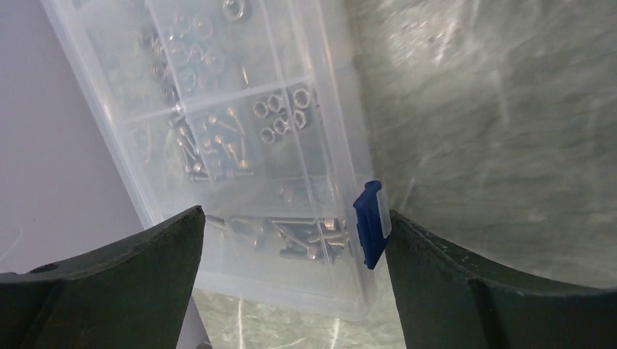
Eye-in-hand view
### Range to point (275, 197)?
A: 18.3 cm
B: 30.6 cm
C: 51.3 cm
A

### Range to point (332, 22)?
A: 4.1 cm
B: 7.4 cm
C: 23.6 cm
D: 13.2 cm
D

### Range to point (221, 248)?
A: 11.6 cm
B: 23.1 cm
B

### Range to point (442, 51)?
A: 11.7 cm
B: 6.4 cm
A

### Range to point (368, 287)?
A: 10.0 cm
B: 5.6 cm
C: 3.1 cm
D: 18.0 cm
D

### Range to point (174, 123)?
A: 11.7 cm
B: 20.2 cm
B

